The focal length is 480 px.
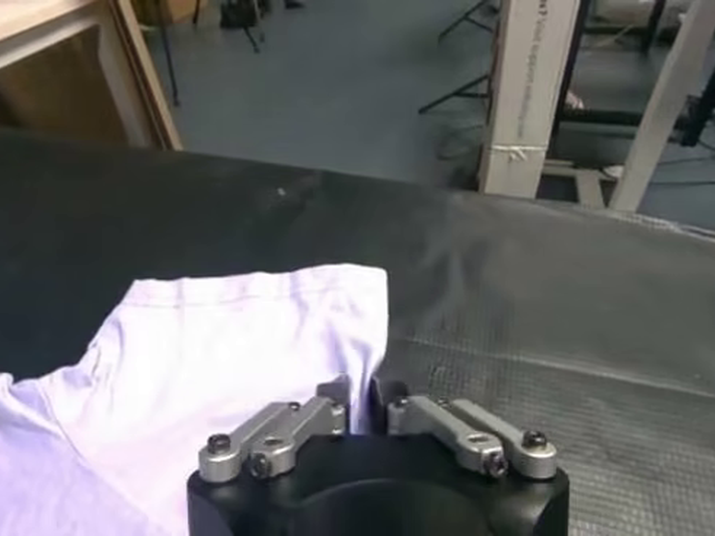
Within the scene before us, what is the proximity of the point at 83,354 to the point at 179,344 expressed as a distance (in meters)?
0.054

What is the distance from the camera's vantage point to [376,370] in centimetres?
25.5

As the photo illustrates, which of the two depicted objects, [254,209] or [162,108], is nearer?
[254,209]

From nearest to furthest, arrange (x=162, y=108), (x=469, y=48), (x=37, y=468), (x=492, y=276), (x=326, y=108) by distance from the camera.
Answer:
1. (x=37, y=468)
2. (x=492, y=276)
3. (x=162, y=108)
4. (x=326, y=108)
5. (x=469, y=48)

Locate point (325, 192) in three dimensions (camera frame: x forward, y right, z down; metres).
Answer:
(0.347, -0.023, -0.054)

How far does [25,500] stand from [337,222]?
220 millimetres

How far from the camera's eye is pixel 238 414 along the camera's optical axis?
0.238 metres

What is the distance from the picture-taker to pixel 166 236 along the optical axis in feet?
1.043

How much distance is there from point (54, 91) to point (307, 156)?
3.535 ft

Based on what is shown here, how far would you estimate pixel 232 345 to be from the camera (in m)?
0.244

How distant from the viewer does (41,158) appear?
40.3 centimetres

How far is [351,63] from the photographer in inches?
105.84

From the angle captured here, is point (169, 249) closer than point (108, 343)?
No

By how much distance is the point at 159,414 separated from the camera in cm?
24.0

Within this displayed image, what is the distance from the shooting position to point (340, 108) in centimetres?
228.1

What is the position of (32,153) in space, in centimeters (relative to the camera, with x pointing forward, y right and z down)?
(41.0, -28.7, -10.1)

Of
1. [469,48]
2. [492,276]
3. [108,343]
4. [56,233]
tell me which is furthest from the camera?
[469,48]

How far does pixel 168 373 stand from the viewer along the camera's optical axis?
0.233 meters

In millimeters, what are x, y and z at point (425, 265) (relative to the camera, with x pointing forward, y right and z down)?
(288, 40, -1)

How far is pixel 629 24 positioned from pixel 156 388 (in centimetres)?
332.9

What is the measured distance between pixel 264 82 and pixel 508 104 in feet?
6.217

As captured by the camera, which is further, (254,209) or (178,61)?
(178,61)

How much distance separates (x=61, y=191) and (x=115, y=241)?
0.093m
